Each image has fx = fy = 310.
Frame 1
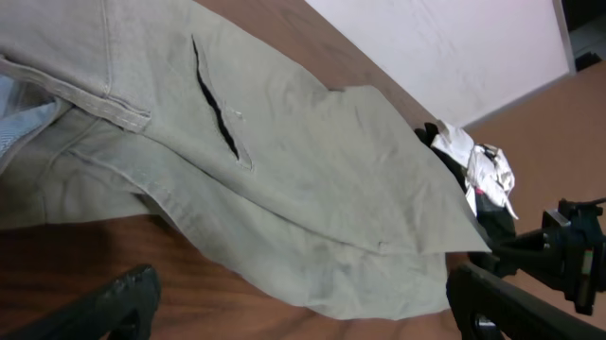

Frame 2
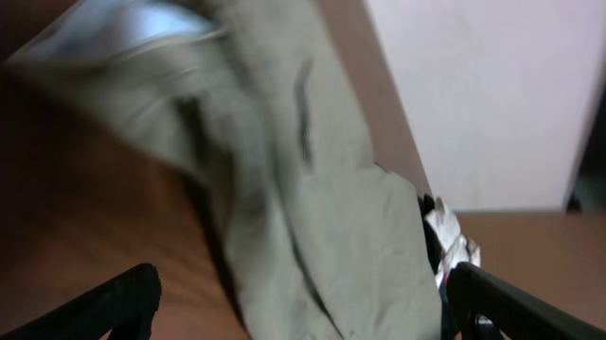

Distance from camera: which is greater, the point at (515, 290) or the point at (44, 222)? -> point at (44, 222)
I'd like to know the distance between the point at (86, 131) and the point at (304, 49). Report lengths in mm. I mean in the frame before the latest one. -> 373
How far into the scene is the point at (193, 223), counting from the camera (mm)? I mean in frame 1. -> 190
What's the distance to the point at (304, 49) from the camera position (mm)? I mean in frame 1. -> 478
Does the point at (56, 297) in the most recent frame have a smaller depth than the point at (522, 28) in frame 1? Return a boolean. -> True
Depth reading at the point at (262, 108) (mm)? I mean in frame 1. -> 306
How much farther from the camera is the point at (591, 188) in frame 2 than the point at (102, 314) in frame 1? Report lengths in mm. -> 825
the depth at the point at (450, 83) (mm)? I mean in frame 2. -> 650
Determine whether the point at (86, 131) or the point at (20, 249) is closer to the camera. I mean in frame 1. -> point at (20, 249)
